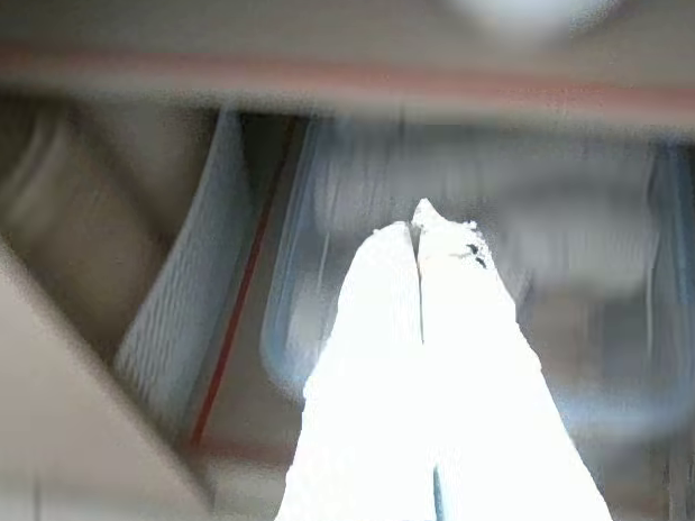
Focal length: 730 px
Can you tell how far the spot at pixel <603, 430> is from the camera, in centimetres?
The camera is 46.2 cm from the spot at pixel <603, 430>.
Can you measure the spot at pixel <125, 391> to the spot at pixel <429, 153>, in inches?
~12.5 in
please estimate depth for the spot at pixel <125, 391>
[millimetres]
I'd say 468 mm.
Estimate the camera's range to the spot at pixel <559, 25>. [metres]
It's roughly 0.360 m from the lens.
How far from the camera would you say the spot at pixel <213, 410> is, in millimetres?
737 mm, roughly.
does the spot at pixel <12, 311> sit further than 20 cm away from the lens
yes
